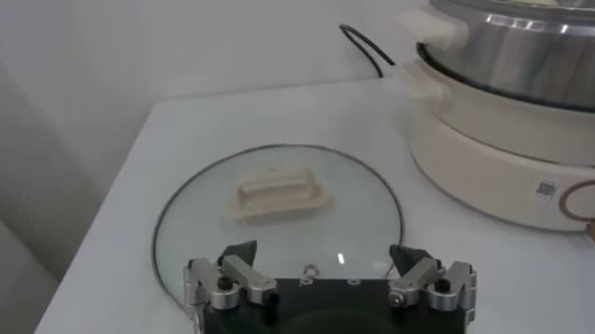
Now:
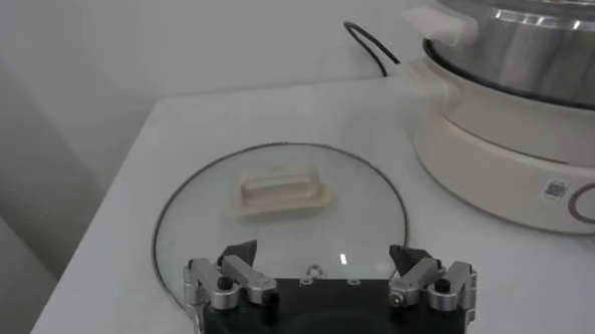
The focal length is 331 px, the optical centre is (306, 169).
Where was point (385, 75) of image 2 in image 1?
[381, 76]
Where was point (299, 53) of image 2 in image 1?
[295, 55]
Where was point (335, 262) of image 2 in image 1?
[333, 261]
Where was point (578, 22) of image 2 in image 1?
[565, 26]
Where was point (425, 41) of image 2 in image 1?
[419, 44]
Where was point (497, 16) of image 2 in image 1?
[487, 20]
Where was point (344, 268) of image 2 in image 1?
[341, 267]
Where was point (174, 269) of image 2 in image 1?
[173, 270]
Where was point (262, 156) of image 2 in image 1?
[259, 158]
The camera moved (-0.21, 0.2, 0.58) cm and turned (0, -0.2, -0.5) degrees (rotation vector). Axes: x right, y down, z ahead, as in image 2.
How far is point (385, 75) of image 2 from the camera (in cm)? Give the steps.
In image 1: (381, 76)
Lens distortion: small
With the camera's turn undone = (381, 76) rotated by (0, 0.2, 0.5) degrees = (383, 77)
Disparity in x = 383 - 385 = -2 px, too small to triangulate
Depth ≈ 68.5 cm
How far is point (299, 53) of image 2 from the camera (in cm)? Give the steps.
In image 1: (295, 55)
Lens distortion: small
With the camera's turn undone = (295, 55) rotated by (0, 0.2, 0.5) degrees = (297, 55)
Disparity in x = 297 - 299 = -2 px, too small to triangulate
Depth ≈ 62.3 cm
